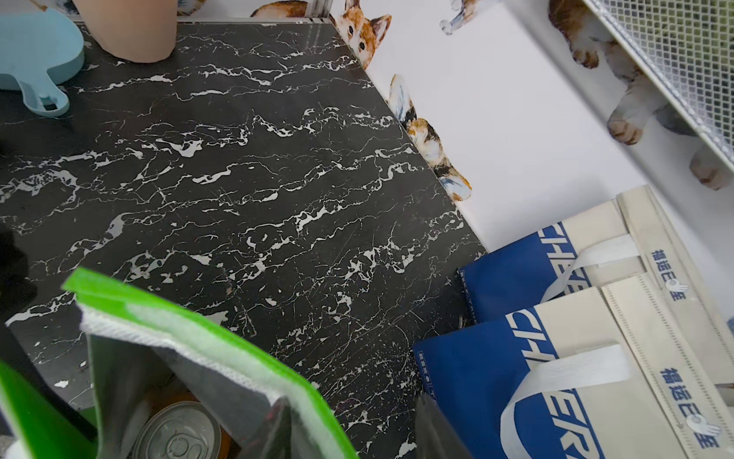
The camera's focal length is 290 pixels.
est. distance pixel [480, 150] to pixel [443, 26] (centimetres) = 21.4
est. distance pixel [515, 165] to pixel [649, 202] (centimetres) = 21.2
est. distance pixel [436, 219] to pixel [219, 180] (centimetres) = 37.4
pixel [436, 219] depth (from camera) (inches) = 22.1
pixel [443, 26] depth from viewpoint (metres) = 0.545
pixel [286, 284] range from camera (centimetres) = 38.6
